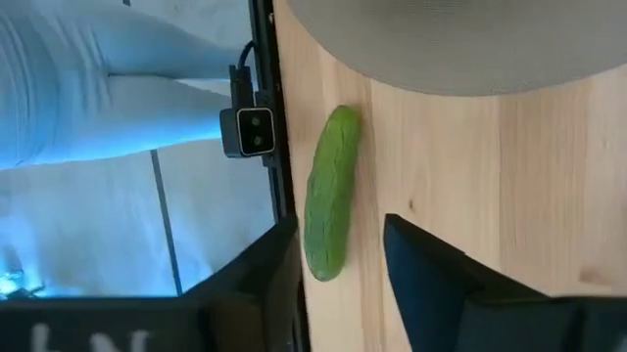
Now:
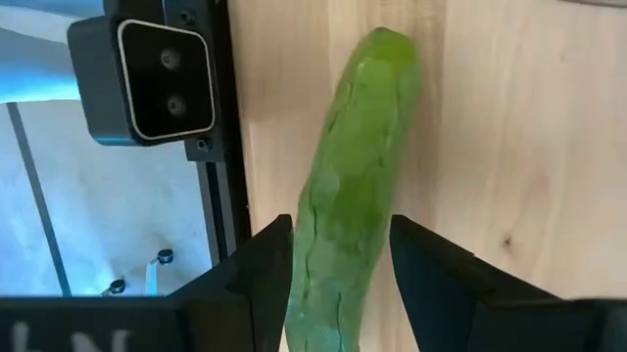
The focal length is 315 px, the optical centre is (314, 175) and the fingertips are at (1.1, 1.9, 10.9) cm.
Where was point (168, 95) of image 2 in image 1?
[254, 136]
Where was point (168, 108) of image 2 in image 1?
[254, 141]
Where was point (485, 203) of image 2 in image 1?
[398, 185]
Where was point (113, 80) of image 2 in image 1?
[234, 131]
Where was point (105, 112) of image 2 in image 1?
[231, 144]
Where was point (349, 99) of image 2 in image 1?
[324, 137]
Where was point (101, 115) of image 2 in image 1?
[229, 145]
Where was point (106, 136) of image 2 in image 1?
[230, 153]
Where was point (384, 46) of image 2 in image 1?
[339, 115]
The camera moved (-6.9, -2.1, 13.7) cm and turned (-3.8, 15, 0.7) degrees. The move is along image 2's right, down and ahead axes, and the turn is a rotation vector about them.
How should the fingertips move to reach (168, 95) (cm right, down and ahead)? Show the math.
In image 1: (254, 136)
Lens distortion: small
Corrected for the turn = (254, 136) rotated by (3.8, -15, -0.7) degrees = (160, 111)
Parallax in y = 111 - 95 = 16 px
Pixels from centre = 111 - 175 = -64 px
Depth = (focal length · move down - pixels from centre · move ahead) / parallax = (315 · (-2.1) - (-64) · 13.7) / 16 = (-661.5 - (-876.8)) / 16 = 215.3 / 16 = 13.5 cm
Right of the camera = (x - centre x) · depth / focal length = (168 - 314) · 13.5 / 315 = -6.3 cm
Down from the camera = (y - centre y) · depth / focal length = (95 - 175) · 13.5 / 315 = -3.4 cm
From the fingertips = (right, down, depth) - fingertips = (-6.3, -3.4, 13.5) - (1.1, 1.9, 10.9) = (-7.4, -5.3, 2.6) cm
Would the fingertips close on that exact spot? no
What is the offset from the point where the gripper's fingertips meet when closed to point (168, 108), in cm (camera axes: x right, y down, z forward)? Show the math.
In image 1: (254, 141)
Lens distortion: small
Corrected for the turn = (254, 141) rotated by (3.8, -15, -0.7) degrees = (160, 117)
Parallax in y = 117 - 108 = 9 px, too small to triangulate
Depth by eye ≈ 12.5 cm
Right of the camera = (x - centre x) · depth / focal length = (168 - 314) · 12.5 / 315 = -5.8 cm
Down from the camera = (y - centre y) · depth / focal length = (108 - 175) · 12.5 / 315 = -2.7 cm
From the fingertips = (right, down, depth) - fingertips = (-5.8, -2.7, 12.5) - (1.1, 1.9, 10.9) = (-6.9, -4.6, 1.6) cm
Would the fingertips close on that exact spot? no
